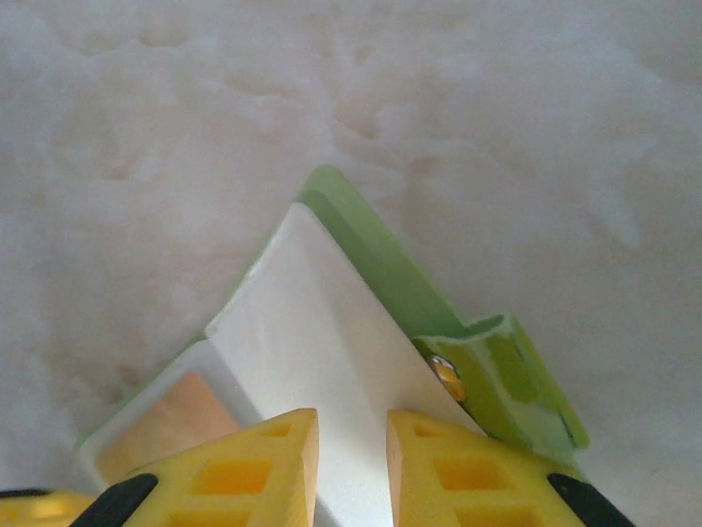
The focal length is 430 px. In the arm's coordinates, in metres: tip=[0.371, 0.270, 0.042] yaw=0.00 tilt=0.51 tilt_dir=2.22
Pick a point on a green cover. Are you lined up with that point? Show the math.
Green cover: pixel (516, 401)
Spot straight below the gripper: (387, 387)
Offset right in the picture ≈ 0.032 m
Offset up in the picture ≈ 0.010 m (measured in the arm's xy plane; from this camera angle, the point appears below the landing spot)
Picture right, in the arm's axes = (cos(yaw), sin(yaw)) = (cos(0.00), sin(0.00)) = (1.000, 0.000)
Picture up, in the arm's axes = (-sin(yaw), cos(yaw)) = (0.000, 1.000)
Move = offset right * picture right + offset up * picture up = 0.032 * (1.000, 0.000) + 0.010 * (0.000, 1.000) = (0.032, 0.010) m
New position = tip + move = (0.371, 0.270) + (0.032, 0.010) = (0.403, 0.280) m
Length of the move = sqrt(0.032^2 + 0.010^2) = 0.034 m
Lined up (within 0.02 m)? 0.034 >= 0.02, so no
